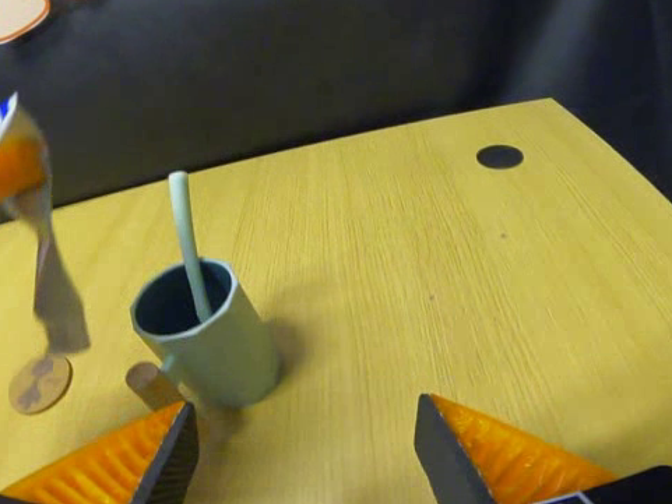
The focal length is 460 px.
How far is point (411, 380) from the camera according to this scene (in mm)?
289

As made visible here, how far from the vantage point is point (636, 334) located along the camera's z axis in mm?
261

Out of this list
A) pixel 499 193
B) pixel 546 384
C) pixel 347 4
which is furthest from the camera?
pixel 347 4

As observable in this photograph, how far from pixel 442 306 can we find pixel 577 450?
0.162m

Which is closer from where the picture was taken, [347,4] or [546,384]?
[546,384]

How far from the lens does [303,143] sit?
640 mm

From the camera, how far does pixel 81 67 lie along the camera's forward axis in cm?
51.8

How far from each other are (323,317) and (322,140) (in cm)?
37.6

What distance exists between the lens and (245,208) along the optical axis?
0.527m

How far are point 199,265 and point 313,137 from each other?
16.61 inches

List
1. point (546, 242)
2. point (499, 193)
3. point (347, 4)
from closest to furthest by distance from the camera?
point (546, 242)
point (499, 193)
point (347, 4)

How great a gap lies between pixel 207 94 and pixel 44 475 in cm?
59.1

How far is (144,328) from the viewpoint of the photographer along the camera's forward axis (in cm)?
26.4

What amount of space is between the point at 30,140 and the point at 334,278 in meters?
0.272

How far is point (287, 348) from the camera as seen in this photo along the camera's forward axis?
339mm

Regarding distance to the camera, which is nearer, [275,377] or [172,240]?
[275,377]

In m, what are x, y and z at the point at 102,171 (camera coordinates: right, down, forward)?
(-0.372, -0.143, 0.640)

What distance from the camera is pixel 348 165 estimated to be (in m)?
0.551

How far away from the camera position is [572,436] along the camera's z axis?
22.2 centimetres

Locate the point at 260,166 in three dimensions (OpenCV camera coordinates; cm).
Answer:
(-10.4, -13.4, 61.0)

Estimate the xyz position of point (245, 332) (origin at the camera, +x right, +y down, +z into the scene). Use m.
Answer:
(-0.055, 0.058, 0.271)

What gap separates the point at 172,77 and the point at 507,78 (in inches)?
19.26

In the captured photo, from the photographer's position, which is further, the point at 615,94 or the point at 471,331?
the point at 615,94
